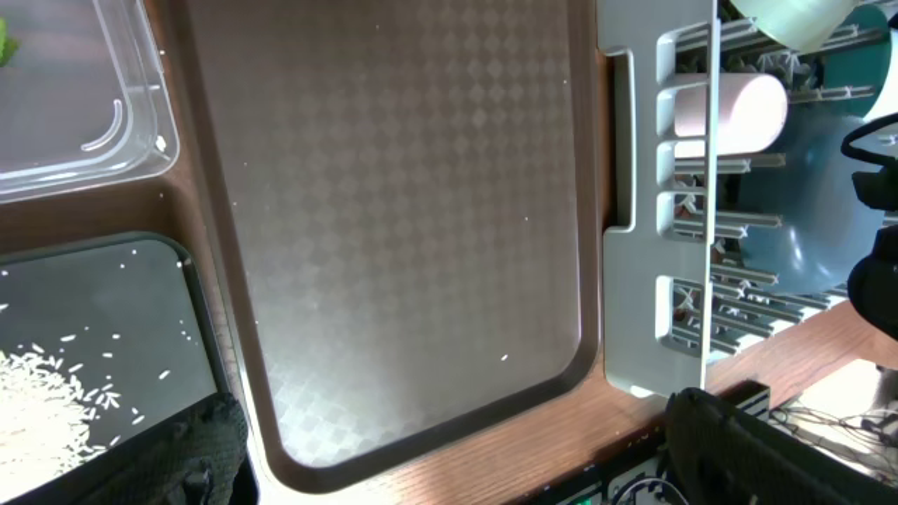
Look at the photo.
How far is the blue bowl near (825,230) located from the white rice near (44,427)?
61cm.
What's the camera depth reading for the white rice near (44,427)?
25cm.
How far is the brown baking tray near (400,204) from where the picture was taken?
33cm.
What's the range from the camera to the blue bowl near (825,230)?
42cm.
